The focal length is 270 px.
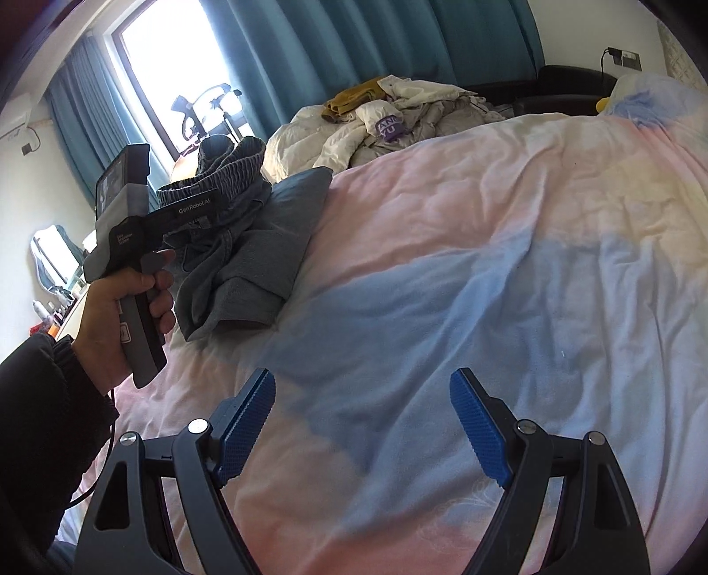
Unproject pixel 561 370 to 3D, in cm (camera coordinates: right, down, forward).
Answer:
(13.7, 5.0, 14.2)

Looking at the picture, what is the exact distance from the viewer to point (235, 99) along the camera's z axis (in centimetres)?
81.3

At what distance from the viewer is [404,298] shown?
0.769 feet

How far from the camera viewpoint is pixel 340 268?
294 millimetres

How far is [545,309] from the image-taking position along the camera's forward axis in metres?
0.175

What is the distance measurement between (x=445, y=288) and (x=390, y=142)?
2.491 feet

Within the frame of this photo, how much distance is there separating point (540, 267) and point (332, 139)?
2.961 feet

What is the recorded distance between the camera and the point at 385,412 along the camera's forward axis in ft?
0.557

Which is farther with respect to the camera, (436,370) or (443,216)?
(443,216)

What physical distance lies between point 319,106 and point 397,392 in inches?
50.46

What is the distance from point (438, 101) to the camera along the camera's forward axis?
73.2 cm

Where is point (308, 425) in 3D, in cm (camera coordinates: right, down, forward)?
(-3.8, 9.4, 18.0)

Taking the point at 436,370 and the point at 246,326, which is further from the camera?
the point at 246,326

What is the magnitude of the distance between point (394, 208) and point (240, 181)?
19.7cm

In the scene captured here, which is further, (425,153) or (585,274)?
(425,153)

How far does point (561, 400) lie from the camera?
0.428ft

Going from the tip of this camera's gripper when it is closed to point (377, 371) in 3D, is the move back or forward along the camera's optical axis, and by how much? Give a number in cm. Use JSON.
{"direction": "forward", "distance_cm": 6.6}

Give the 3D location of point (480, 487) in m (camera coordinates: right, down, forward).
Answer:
(0.067, 0.106, 0.112)

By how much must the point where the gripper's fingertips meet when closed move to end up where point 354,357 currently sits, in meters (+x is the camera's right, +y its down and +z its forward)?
(-0.006, 0.011, 0.082)

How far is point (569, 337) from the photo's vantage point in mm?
154

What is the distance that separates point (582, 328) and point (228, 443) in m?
0.228

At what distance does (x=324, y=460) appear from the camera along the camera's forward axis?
0.157 metres

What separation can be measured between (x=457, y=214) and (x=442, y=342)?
0.166m

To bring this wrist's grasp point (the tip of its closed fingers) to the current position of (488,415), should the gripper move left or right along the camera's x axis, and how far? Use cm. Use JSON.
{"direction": "right", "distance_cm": 4.3}

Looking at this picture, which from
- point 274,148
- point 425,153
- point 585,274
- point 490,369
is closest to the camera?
point 490,369

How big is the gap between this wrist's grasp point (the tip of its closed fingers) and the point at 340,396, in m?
0.073

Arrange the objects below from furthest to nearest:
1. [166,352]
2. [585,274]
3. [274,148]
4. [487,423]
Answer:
[274,148] > [166,352] > [585,274] > [487,423]
